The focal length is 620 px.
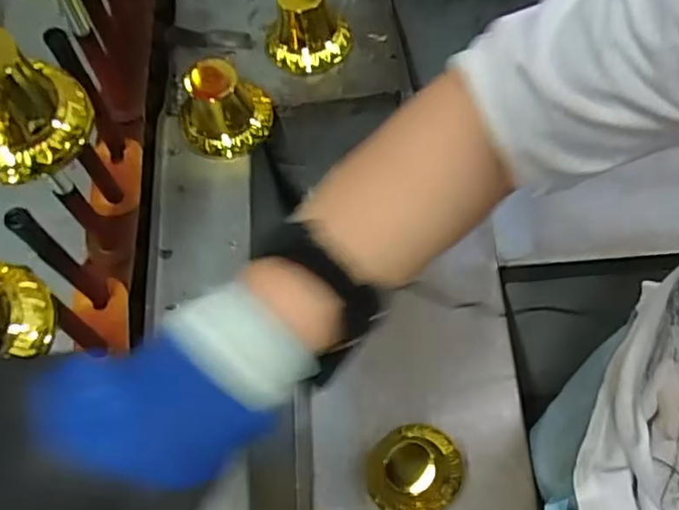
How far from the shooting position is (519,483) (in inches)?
26.26

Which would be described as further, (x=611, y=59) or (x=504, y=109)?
(x=504, y=109)

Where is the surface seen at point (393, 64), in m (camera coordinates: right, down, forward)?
(0.065, -0.211, 0.733)

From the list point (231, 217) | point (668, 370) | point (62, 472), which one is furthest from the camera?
point (231, 217)

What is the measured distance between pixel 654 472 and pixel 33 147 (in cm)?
42.9

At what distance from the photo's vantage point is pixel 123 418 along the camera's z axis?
26.5cm

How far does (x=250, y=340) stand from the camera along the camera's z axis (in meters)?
0.289

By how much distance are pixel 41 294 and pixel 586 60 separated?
330 mm

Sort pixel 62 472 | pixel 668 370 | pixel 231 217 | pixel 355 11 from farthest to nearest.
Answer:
pixel 355 11 > pixel 231 217 > pixel 668 370 > pixel 62 472

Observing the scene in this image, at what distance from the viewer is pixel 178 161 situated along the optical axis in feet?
2.241

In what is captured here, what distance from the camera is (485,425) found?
711mm

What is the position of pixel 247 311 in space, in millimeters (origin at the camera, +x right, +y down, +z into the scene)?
(-42, 28, 296)

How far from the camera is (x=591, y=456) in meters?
0.413

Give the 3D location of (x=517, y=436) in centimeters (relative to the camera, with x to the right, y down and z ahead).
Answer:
(20.9, 21.3, 69.5)

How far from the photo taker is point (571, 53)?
28.0 cm

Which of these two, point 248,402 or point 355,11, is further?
point 355,11

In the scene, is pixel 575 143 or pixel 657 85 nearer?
pixel 657 85

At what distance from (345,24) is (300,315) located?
1.836ft

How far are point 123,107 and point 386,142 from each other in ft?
1.433

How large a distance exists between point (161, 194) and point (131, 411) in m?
0.431

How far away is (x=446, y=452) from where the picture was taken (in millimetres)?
633

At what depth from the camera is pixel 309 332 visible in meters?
0.300

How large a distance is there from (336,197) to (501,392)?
48.3 centimetres
